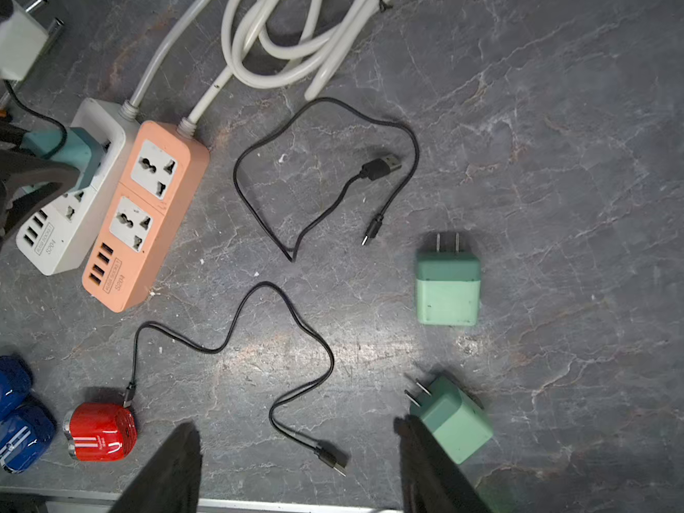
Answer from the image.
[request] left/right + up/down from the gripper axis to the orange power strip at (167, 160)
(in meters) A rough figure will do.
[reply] Left 0.10 m, up 0.03 m.
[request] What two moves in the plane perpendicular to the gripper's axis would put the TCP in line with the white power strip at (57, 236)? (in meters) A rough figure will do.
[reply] Left 0.22 m, down 0.04 m.
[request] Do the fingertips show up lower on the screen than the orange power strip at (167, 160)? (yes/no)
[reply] Yes.
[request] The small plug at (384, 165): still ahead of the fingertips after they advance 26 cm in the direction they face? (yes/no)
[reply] No.
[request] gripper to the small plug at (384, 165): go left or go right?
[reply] Right.
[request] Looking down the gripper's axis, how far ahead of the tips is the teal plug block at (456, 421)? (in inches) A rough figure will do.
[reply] About 5 in.
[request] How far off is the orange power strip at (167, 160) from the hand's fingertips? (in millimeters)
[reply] About 238 mm.
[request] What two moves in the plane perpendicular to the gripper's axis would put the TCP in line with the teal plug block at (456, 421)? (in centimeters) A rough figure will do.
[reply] Right 12 cm, down 13 cm.
